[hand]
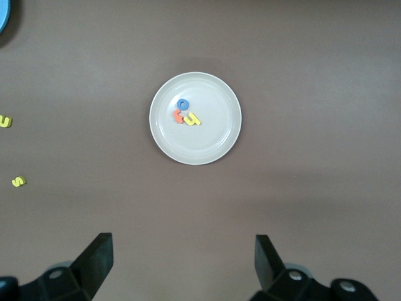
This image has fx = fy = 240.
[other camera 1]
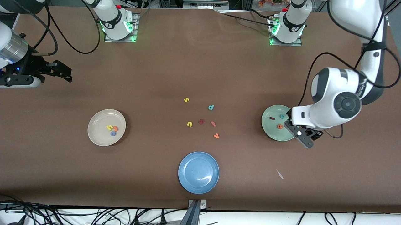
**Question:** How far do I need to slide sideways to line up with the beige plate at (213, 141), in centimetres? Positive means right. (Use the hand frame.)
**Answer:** +4.0

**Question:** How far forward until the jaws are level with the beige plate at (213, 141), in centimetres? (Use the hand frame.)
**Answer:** 38.9

